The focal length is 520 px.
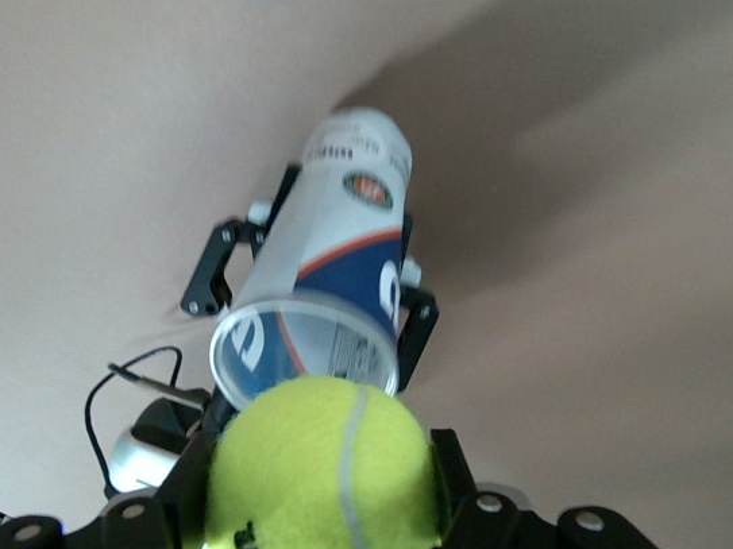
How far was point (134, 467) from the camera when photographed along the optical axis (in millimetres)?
339

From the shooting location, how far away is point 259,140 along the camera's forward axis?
15.11 inches

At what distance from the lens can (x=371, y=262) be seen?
9.37 inches

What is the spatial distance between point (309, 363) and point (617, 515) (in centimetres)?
14.5

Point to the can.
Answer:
[331,285]

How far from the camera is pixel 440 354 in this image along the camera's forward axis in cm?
51.6

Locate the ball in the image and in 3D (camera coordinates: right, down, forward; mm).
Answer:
(323, 480), at (-10, 46, 117)

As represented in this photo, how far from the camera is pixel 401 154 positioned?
1.042 ft

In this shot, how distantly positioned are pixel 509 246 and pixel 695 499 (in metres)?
0.451

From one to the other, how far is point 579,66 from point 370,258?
0.617ft

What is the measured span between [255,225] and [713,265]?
0.339m

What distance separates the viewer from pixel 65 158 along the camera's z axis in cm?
42.3

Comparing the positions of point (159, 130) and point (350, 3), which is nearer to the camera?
point (350, 3)

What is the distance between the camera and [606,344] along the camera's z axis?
1.544ft

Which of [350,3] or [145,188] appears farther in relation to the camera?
[145,188]

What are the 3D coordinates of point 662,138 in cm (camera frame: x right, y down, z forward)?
(19.0, -8.8, 33.3)

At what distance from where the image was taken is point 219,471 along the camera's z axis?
12.9 centimetres

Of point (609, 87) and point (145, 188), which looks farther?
point (145, 188)

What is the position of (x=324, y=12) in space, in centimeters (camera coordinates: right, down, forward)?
(-2.6, -16.0, 31.4)
